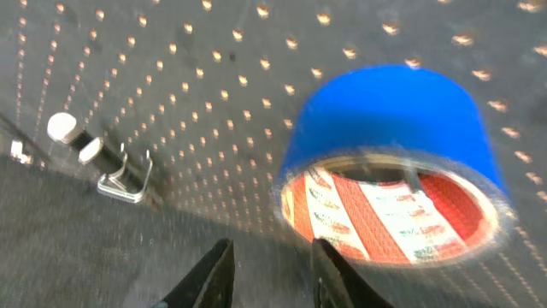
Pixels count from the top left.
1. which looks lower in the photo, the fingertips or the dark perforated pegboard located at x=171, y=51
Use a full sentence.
The fingertips are lower in the photo.
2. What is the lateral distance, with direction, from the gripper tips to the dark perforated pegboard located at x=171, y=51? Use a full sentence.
Centering the tool tip on the dark perforated pegboard located at x=171, y=51 calls for a sideways translation of 5.7 cm left.
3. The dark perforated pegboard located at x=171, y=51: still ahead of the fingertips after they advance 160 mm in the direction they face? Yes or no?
No
